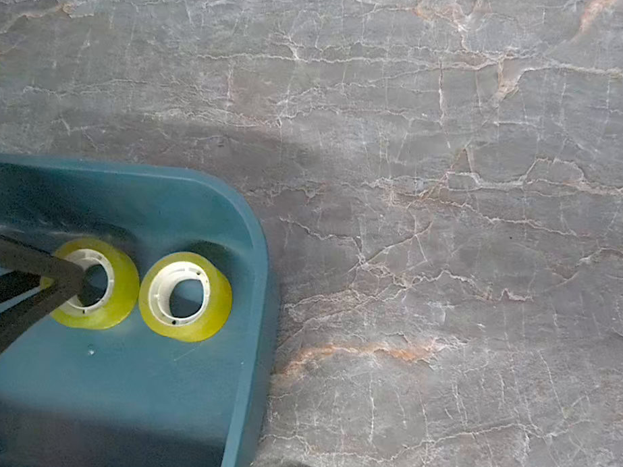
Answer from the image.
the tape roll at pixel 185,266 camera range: 258 mm
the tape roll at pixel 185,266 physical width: 51 mm
